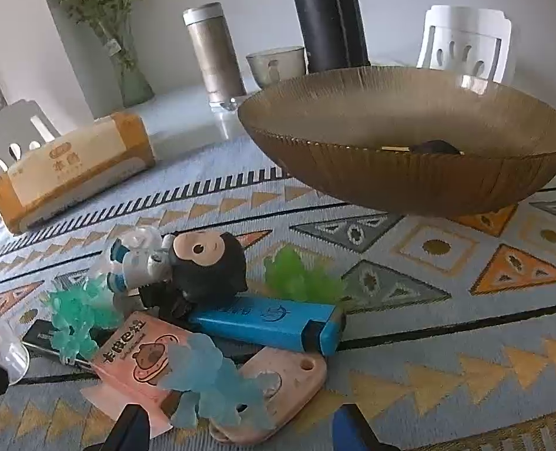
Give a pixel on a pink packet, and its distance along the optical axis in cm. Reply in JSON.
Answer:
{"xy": [140, 356], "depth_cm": 15.0}

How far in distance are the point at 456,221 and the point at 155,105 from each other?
75.2 cm

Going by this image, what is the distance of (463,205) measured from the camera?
0.613ft

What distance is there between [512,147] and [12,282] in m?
0.470

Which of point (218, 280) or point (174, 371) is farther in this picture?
point (218, 280)

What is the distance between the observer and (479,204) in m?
0.185

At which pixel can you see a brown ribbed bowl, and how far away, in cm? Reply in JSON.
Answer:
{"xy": [410, 178], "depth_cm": 17.4}

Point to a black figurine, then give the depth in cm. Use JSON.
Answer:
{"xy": [204, 266], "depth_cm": 16.0}

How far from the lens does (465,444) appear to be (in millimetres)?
110

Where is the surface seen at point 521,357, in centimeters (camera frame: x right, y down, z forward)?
(11.9, 5.3, 13.7)

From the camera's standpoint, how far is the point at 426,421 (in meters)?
0.122

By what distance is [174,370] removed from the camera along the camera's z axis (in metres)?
0.136

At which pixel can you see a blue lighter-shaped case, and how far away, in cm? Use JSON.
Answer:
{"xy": [269, 321], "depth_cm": 15.8}

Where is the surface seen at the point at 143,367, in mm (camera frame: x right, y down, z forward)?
(-60, 62, 144)

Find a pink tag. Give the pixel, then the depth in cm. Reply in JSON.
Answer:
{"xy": [281, 391], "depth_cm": 13.4}

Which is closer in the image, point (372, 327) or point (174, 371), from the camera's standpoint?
point (174, 371)

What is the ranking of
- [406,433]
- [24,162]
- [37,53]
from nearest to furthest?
[406,433] < [24,162] < [37,53]

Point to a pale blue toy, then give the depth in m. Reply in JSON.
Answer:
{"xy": [217, 381], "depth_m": 0.124}

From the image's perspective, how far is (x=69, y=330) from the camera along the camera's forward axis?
6.52 inches

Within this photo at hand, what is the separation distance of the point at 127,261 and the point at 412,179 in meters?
0.146

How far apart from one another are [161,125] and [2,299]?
0.415m

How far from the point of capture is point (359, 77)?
14.42 inches

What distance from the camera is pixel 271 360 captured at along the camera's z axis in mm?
149
